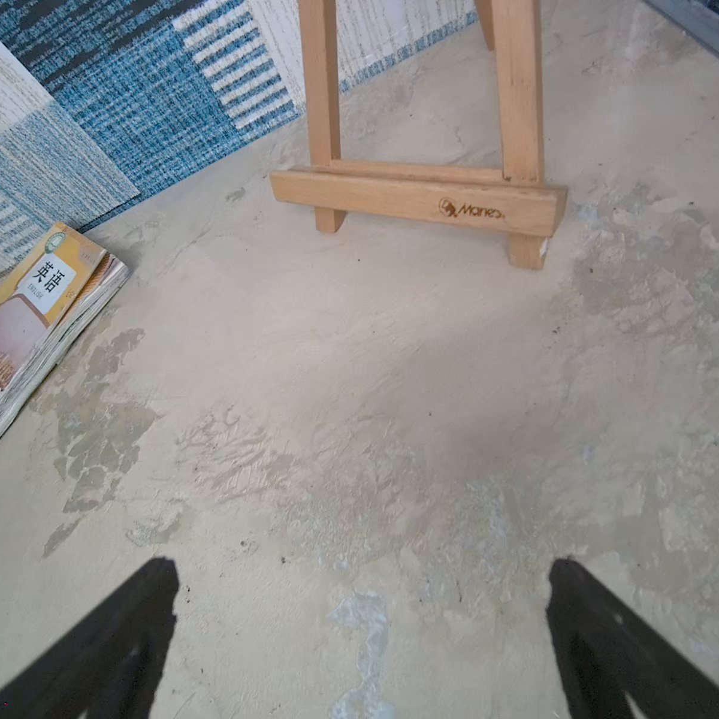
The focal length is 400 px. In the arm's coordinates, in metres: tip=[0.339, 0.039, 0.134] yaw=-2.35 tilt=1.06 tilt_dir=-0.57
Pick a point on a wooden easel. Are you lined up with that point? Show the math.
Wooden easel: at (414, 192)
Spot straight below the gripper: (451, 609)
Gap right in the picture ≈ 0.011 m (measured in the arm's xy plane; from this camera angle, the point appears left of the landing spot)
Gap up in the picture ≈ 0.192 m
Picture right, in the arm's axes = (cos(yaw), sin(yaw)) = (cos(-2.35), sin(-2.35)) = (-0.703, -0.711)
Picture up, in the arm's axes = (-sin(yaw), cos(yaw)) = (0.711, -0.703)
Move = gap right × picture right + gap up × picture up = 0.011 × (-0.703, -0.711) + 0.192 × (0.711, -0.703) = (0.129, -0.143) m
Goal = tip + move = (0.339, 0.039) + (0.129, -0.143) = (0.468, -0.104) m
Length of the move = √(0.129² + (-0.143)²) = 0.193 m
Lined up (within 0.02 m)? 0.193 ≥ 0.02, so no
